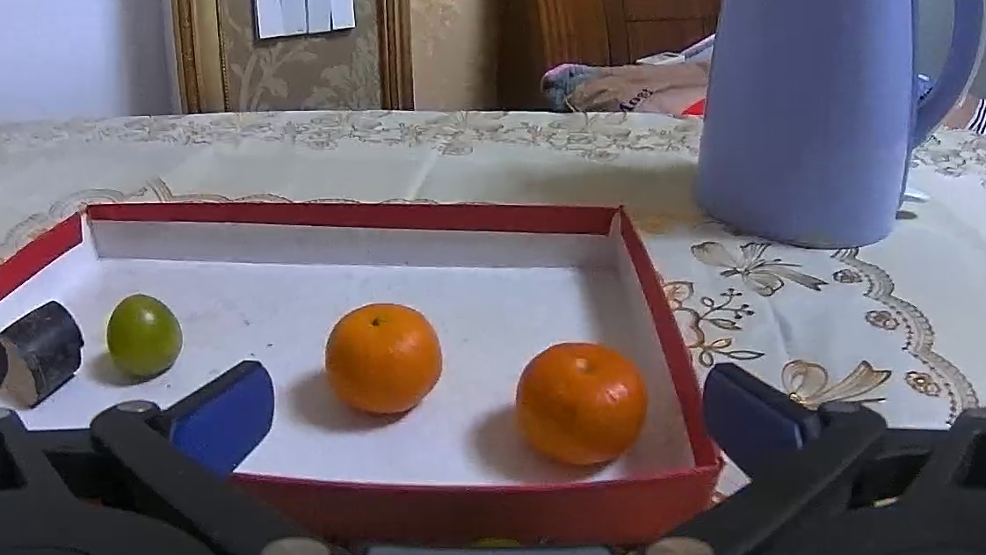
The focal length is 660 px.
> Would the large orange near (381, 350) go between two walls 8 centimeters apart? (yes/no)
Yes.
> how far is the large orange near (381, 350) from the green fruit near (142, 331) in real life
That's roughly 10.6 centimeters.
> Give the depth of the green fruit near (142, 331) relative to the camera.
It's about 24.1 centimeters away.
